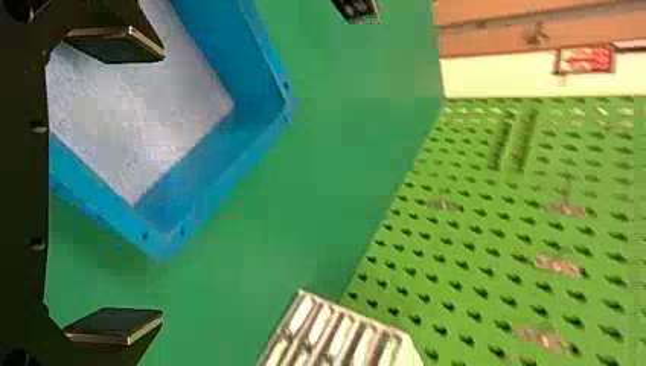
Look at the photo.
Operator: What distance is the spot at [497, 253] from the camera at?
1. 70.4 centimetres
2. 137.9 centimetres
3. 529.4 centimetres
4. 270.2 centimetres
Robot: 1.
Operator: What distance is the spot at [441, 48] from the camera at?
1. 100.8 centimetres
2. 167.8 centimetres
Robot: 2.
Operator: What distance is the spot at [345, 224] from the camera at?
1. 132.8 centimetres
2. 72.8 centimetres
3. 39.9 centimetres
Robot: 2.
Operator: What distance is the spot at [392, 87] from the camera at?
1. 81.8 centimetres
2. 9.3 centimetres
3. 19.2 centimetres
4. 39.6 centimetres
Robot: 1.
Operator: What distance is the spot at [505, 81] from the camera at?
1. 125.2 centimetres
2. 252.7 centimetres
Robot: 1.
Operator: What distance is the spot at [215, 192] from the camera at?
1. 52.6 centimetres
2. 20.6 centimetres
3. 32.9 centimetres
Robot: 3.
